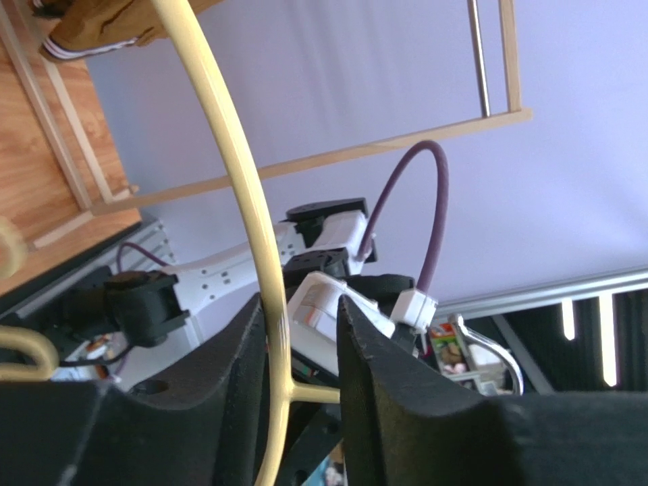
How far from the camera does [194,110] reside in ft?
2.446

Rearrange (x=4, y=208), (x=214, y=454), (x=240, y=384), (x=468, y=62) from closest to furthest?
1. (x=214, y=454)
2. (x=240, y=384)
3. (x=4, y=208)
4. (x=468, y=62)

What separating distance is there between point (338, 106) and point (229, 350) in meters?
0.700

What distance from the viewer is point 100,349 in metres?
0.583

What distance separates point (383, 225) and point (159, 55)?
1.589 ft

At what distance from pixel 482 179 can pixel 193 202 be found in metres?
0.531

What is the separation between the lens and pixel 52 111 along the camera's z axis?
22.52 inches

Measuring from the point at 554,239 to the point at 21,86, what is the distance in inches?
33.86

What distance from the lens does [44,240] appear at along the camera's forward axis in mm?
509

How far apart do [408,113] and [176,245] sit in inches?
19.94

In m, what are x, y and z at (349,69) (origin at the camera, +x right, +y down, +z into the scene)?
(0.041, -0.285, 0.724)

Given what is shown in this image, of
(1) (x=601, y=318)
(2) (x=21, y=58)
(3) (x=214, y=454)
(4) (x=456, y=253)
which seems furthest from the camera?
(1) (x=601, y=318)

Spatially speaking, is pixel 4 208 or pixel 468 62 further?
pixel 468 62

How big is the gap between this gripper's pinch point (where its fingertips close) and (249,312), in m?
0.031

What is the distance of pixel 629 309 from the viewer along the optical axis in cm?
327.7

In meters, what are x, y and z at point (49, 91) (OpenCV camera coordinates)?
(-0.366, -0.202, 0.564)

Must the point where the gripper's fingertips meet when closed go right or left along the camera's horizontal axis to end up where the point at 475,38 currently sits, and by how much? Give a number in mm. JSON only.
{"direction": "right", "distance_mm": 174}

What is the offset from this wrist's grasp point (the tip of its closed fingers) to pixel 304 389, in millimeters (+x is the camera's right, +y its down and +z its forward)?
(-3, 55, 75)

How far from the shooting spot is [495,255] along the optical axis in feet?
2.662

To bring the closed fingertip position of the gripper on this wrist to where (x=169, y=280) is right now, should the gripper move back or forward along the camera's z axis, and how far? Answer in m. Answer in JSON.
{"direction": "forward", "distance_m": 0.358}

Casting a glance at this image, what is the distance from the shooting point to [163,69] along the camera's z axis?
72.4cm

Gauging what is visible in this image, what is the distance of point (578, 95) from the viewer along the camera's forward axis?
2.352 ft

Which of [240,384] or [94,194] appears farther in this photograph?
[94,194]

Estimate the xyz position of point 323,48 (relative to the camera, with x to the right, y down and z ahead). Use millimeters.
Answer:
(-2, -316, 715)

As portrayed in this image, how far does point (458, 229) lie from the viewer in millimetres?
800

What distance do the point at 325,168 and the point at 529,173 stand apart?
0.350 metres
